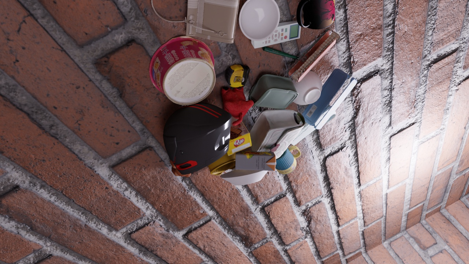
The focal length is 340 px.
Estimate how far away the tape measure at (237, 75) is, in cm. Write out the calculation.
Endpoints: (224, 74), (248, 74)
Actual size ≈ 6.9 cm
Size in the image = 248 - 224 = 24 px
Distance from the camera = focal length · actual size / size in the image = 340 · 6.9 / 24 = 97.8 cm
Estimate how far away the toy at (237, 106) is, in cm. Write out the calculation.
Endpoints: (235, 87), (235, 125)
Actual size ≈ 11.2 cm
Size in the image = 125 - 87 = 38 px
Distance from the camera = focal length · actual size / size in the image = 340 · 11.2 / 38 = 100.2 cm
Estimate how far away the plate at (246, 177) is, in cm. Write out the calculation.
Endpoints: (220, 176), (264, 176)
Actual size ≈ 14.6 cm
Size in the image = 264 - 220 = 44 px
Distance from the camera = focal length · actual size / size in the image = 340 · 14.6 / 44 = 112.8 cm
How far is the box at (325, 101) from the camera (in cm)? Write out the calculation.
Endpoints: (347, 73), (309, 125)
Actual size ≈ 21.5 cm
Size in the image = √((347 - 309)² + (125 - 73)²) = 64 px
Distance from the camera = focal length · actual size / size in the image = 340 · 21.5 / 64 = 114.2 cm
